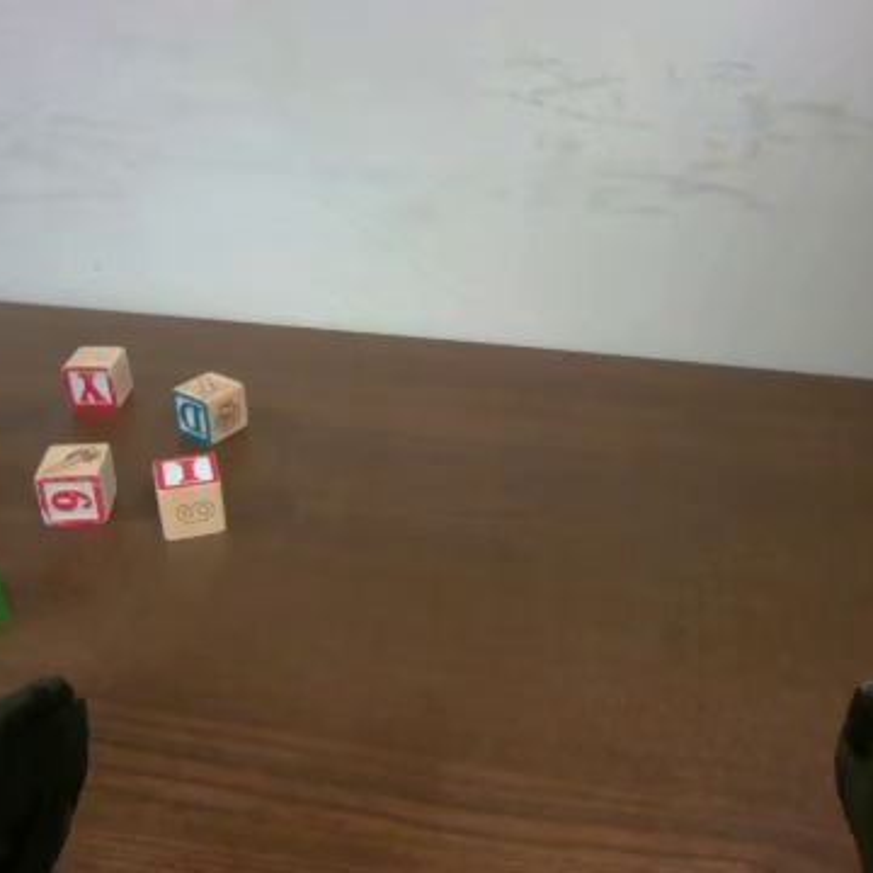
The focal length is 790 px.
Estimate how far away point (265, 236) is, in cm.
61.9
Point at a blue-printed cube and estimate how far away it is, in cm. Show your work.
Pixel: (209, 398)
Edges: (173, 409), (246, 409)
Size in pixels = 246 - 173 = 73 px
True size ≈ 4.2 cm
Distance from the camera = focal length · true size / size in pixels = 790 · 4.2 / 73 = 45.5 cm
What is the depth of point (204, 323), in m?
0.643
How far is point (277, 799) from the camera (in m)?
0.273
